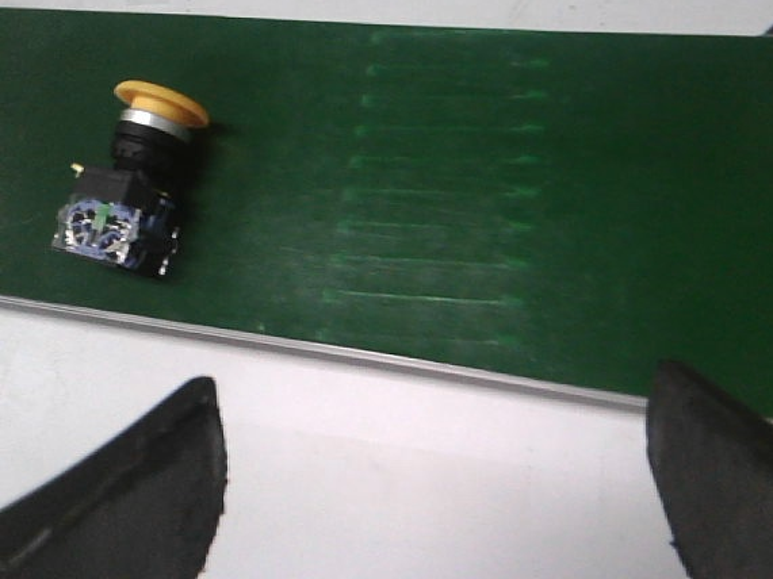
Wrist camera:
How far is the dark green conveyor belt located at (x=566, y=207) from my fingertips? Approx. 6.3 in.
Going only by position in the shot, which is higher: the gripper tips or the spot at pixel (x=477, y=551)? The gripper tips.
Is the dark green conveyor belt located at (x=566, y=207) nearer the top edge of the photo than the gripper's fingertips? Yes.
